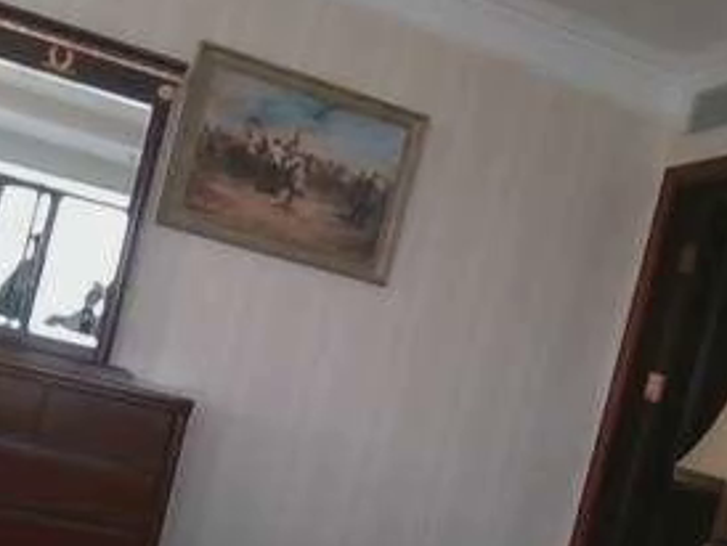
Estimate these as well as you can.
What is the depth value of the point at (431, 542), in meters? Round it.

Looks like 3.68 meters.

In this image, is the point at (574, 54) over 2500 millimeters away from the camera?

Yep

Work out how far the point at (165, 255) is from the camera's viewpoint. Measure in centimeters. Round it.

Approximately 346 centimeters.

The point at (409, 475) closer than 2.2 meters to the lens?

Nope

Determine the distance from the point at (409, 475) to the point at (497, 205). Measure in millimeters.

Close to 1011 millimeters.

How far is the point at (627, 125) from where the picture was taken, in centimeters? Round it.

That's 393 centimeters.

